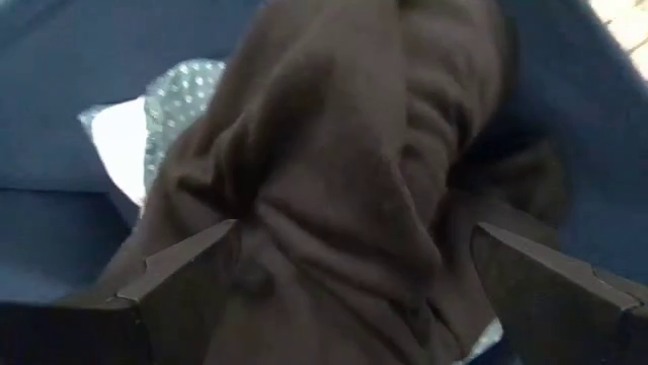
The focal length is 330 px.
Suppose the pale dotted cloth seen at [178, 86] gets flicked horizontally so it crosses the whole picture before leaving. Does it go left or right? Answer: Right
Gust hitting the pale dotted cloth seen at [178, 86] on its centre-facing side: would it move right or left in the photo? Answer: Left
